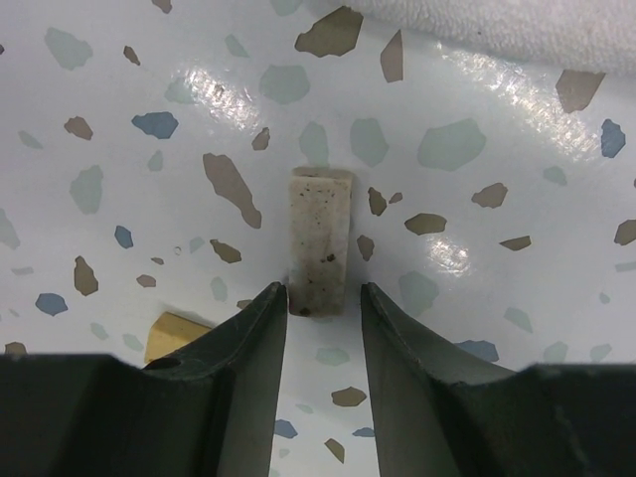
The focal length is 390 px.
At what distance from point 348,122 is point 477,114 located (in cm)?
4.0

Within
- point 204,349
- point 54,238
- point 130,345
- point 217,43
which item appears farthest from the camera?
point 130,345

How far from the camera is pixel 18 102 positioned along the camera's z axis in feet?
0.443

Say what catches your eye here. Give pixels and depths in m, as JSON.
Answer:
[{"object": "counter", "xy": [477, 200], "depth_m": 0.131}, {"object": "white cloth", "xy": [517, 26], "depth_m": 0.087}]

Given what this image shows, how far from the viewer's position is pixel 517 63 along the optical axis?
0.112 m

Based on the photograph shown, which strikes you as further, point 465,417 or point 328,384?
point 328,384

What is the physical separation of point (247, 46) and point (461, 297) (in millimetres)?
114

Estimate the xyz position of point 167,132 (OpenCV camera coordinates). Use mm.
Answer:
(-54, -38, 133)

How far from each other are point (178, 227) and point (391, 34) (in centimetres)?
10.0

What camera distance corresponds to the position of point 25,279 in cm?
17.0

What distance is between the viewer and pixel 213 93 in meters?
0.126

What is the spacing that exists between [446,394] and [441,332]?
115 millimetres

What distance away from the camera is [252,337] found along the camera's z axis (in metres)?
0.092

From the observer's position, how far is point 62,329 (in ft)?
0.594

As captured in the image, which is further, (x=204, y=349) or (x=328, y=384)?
(x=328, y=384)

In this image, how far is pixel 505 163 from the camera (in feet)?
0.408

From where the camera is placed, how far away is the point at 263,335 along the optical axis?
9.9cm

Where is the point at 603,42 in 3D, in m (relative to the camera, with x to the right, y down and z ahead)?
(0.061, -0.045, 0.085)
